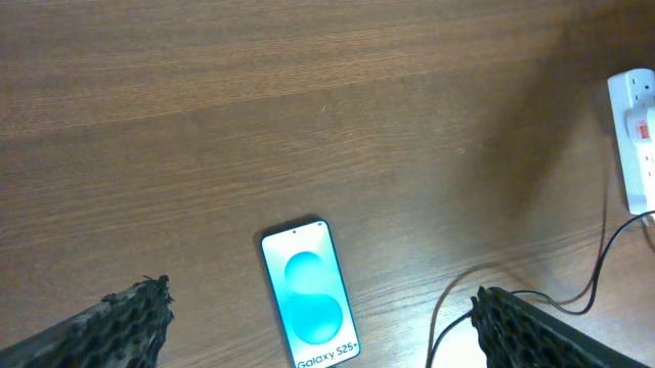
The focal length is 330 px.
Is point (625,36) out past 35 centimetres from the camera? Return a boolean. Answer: true
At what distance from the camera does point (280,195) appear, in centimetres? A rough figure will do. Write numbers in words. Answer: thirty-six centimetres
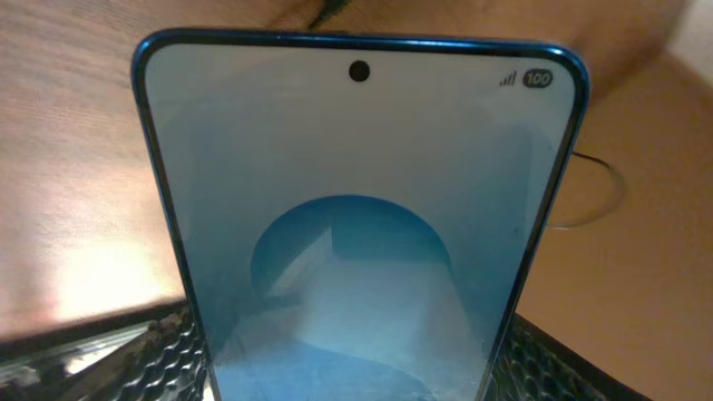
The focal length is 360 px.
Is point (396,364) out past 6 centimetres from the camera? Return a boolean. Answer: true
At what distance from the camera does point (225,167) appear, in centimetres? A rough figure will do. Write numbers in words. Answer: seven centimetres
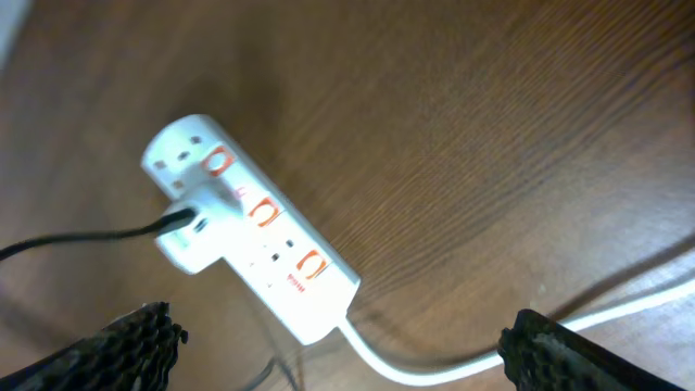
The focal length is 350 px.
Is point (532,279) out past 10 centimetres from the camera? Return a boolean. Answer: true
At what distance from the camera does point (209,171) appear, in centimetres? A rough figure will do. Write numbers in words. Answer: twenty-seven centimetres
